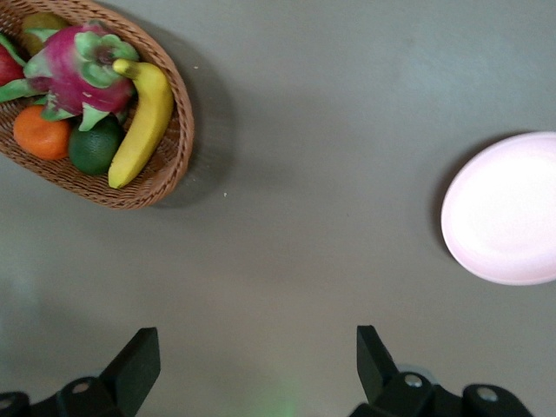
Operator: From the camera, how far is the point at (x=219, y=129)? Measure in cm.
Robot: ~47.1 cm.
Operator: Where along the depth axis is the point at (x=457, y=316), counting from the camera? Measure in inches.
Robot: ~19.6 in.
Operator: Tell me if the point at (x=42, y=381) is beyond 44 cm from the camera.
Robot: Yep.
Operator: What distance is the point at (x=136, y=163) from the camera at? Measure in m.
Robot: ~0.454 m.
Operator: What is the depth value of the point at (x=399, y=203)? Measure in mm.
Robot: ~458 mm.
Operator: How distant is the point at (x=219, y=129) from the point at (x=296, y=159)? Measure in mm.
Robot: ~117 mm.
